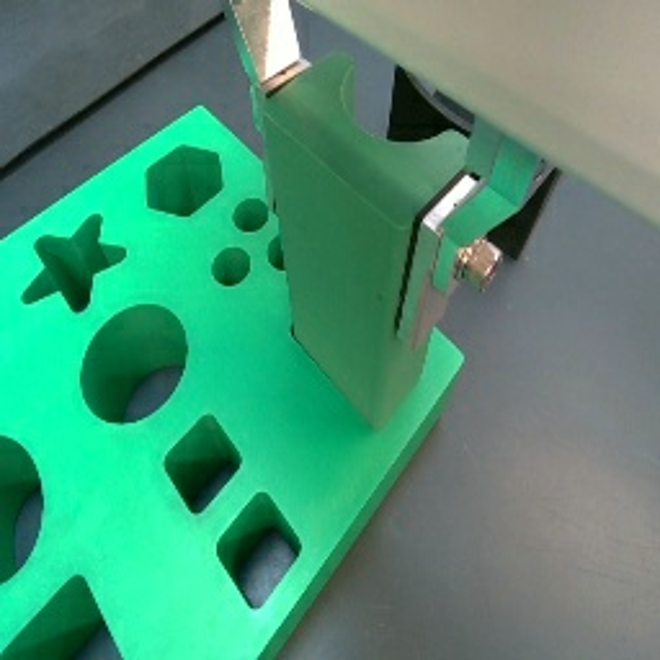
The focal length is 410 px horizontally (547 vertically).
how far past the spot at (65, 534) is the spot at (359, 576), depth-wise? 1.6in.
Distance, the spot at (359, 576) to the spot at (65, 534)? 5.3in.
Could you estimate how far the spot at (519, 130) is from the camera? 2.6in.
